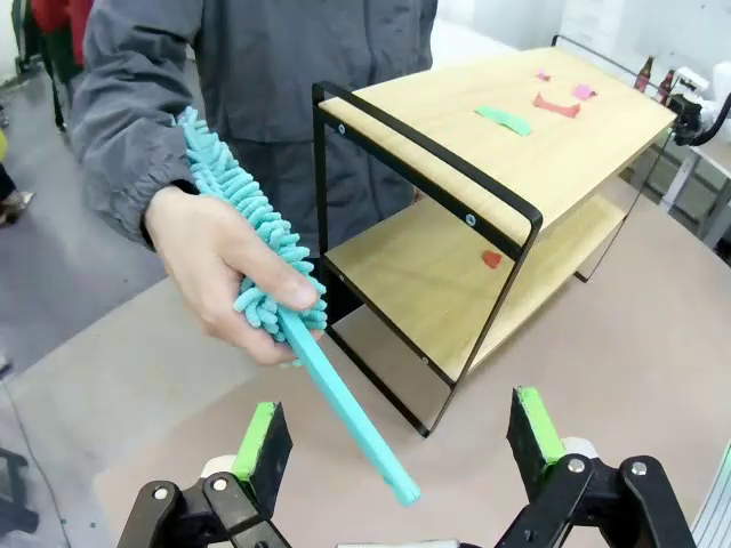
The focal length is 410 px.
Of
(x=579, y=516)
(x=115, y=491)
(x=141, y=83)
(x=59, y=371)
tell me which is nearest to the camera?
(x=579, y=516)

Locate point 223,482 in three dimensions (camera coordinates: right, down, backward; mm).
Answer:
(-37, 51, -92)

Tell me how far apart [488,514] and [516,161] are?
0.396 metres

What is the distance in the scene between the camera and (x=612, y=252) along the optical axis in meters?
0.708

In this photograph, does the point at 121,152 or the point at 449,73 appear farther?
the point at 449,73

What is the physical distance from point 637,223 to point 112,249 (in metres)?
2.166

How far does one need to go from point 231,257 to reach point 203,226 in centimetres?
2.8

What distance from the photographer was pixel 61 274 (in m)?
1.706

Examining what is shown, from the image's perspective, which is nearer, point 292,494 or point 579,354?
point 292,494

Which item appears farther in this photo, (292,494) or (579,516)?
(292,494)

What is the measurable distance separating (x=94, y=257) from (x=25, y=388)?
759 mm

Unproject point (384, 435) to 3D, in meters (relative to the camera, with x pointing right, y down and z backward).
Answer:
(0.019, 0.191, -0.489)

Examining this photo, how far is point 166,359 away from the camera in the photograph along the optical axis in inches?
59.73

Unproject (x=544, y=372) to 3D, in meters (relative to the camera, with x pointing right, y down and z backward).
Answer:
(0.251, 0.132, -0.550)

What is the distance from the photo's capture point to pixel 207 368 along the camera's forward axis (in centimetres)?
150.5

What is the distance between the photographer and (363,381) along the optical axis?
0.536 meters

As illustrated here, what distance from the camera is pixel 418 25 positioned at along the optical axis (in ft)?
1.714

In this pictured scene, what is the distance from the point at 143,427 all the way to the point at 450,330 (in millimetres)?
1393

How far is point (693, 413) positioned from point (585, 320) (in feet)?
0.840

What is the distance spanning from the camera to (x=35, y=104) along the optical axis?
3007mm

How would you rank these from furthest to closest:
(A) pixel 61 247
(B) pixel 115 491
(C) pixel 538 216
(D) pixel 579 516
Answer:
(A) pixel 61 247 > (B) pixel 115 491 > (C) pixel 538 216 > (D) pixel 579 516

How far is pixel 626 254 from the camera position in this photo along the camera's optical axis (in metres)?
0.710

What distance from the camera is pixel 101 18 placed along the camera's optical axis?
290 millimetres
